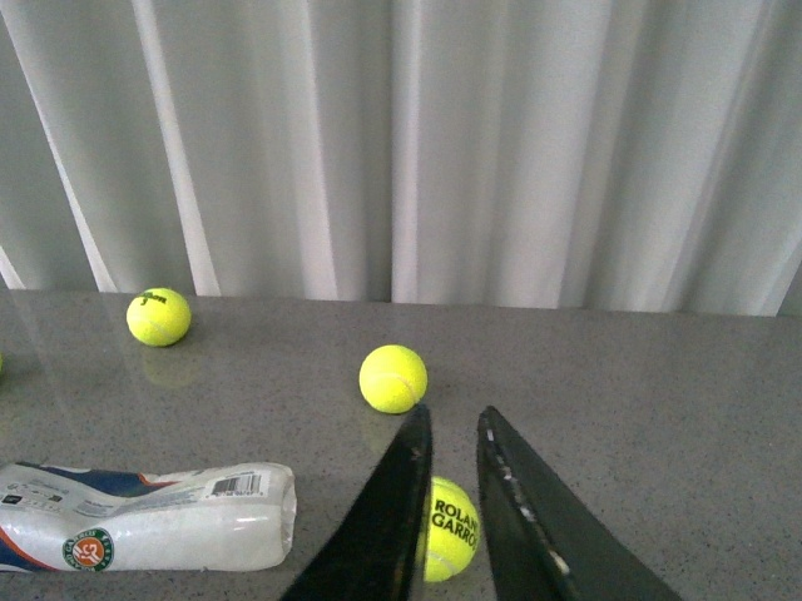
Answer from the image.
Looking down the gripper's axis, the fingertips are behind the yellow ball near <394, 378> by 29.6 cm.
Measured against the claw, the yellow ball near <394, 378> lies left.
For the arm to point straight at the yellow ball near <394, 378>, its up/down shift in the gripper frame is 22.4 cm down.
